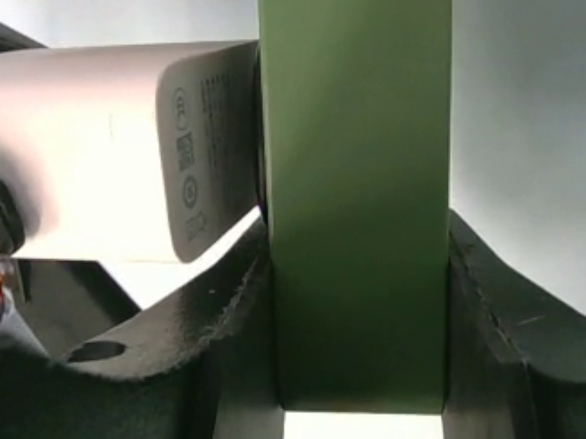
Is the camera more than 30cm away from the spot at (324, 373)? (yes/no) no
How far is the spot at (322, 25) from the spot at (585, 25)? approximately 8.3cm
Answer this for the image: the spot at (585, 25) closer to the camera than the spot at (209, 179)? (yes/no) no
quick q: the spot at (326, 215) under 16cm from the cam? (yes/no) yes
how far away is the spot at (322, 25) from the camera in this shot approximately 11.1cm
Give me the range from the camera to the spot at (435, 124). approximately 11.1cm
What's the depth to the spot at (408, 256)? approximately 11.8cm
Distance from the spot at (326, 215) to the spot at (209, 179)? approximately 2.5cm
